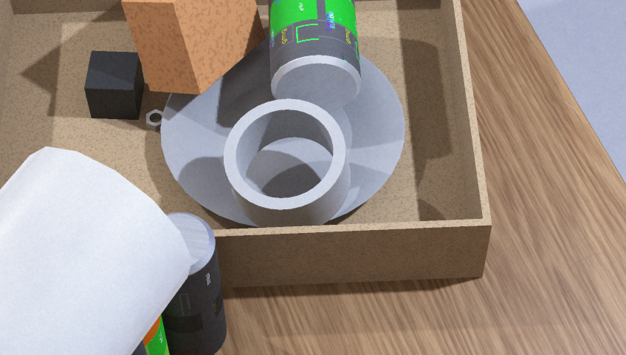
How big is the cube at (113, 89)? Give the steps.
Physical size ≈ 5.7 cm
Opposite edges: (113, 118), (115, 51)
Apparent size = √((115 − 113)² + (118 − 51)²) = 67 px
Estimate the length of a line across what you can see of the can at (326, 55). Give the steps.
Physical size ≈ 7.2 cm
Opposite edges: (270, 57), (358, 54)
Apparent size = √((358 − 270)² + (57 − 54)²) = 88 px
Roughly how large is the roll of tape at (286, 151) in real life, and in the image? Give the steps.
Physical size ≈ 10.0 cm
Opposite edges: (284, 99), (289, 225)
Apparent size = √((289 − 284)² + (225 − 99)²) = 126 px
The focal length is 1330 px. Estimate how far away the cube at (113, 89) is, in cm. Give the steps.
Depth = focal length × physical size / apparent size = 1330 × 5.7 / 67 = 113.1 cm
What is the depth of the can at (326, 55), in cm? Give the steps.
Depth = focal length × physical size / apparent size = 1330 × 7.2 / 88 = 108.8 cm
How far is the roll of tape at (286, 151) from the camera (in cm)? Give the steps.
Depth = focal length × physical size / apparent size = 1330 × 10.0 / 126 = 105.6 cm
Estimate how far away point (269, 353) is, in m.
1.012
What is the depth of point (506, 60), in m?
1.176
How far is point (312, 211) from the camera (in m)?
1.017
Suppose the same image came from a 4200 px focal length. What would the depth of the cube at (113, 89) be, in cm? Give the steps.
Depth = focal length × physical size / apparent size = 4200 × 5.7 / 67 = 357.3 cm
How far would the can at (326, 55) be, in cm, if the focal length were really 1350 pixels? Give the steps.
Depth = focal length × physical size / apparent size = 1350 × 7.2 / 88 = 110.5 cm
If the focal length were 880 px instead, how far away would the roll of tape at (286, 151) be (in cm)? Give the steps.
Depth = focal length × physical size / apparent size = 880 × 10.0 / 126 = 69.8 cm
